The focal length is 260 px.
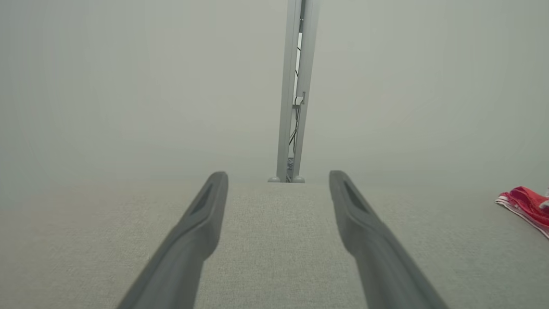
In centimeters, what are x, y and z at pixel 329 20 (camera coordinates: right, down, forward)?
(13.7, -33.6, 63.6)

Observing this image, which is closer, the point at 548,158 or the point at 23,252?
the point at 23,252

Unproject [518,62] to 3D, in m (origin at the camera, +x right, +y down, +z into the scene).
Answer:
(0.685, -0.260, 0.672)

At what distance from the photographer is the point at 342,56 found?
66.7 centimetres

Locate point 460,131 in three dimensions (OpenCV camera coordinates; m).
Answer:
(0.563, -0.069, 0.744)

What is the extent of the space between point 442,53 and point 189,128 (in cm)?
71.3

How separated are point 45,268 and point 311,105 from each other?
2.049 ft

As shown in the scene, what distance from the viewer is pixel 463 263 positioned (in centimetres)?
29.4

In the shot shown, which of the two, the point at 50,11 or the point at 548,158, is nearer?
the point at 50,11

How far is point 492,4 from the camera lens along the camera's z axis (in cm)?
61.7

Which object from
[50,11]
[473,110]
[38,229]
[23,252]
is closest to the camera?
[23,252]

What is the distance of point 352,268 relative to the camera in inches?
10.98

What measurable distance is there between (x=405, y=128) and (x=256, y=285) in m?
0.666

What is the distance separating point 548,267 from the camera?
29.2 centimetres

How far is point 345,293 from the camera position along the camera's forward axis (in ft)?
0.819

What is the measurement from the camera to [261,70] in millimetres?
666

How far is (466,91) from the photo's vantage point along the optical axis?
2.298ft

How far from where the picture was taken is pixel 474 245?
1.072 ft

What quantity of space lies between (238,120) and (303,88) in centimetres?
19.8

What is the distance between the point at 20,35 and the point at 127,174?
0.413 metres

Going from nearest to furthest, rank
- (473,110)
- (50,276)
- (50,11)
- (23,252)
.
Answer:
1. (50,276)
2. (23,252)
3. (50,11)
4. (473,110)

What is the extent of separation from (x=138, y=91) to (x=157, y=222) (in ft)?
1.485

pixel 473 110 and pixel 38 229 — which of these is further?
pixel 473 110
